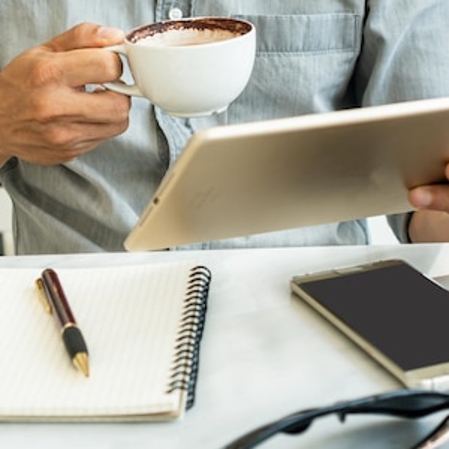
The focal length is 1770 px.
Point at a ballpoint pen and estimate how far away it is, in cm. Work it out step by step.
Position in the image: (63, 318)
Endpoints: (44, 270), (87, 376)
Size in the image = sqrt((87 - 44)**2 + (376 - 270)**2) = 114 px
Real size ~ 6.6 cm
Depth = focal length * real size / size in the image = 1770 * 6.6 / 114 = 102.5 cm
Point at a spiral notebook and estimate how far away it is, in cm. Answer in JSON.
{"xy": [114, 334], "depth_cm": 100.4}
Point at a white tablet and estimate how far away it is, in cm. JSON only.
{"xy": [340, 163], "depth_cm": 99.5}
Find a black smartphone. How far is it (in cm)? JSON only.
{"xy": [416, 327], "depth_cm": 99.3}
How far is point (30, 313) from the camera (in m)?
1.03
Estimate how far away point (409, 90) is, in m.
1.27
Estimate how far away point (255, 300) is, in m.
1.06
